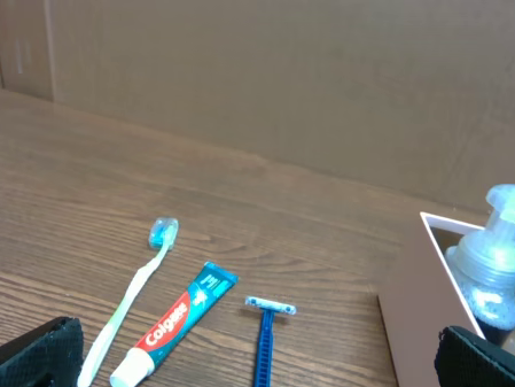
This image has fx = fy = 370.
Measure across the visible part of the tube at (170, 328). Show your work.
True size: about 2.0 cm
Edges: (160, 319), (180, 337)
Size in pixels = sqrt((180 - 160)^2 + (337 - 319)^2) = 27 px
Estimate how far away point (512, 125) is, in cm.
53.7
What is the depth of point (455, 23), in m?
0.485
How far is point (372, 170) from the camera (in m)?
0.605
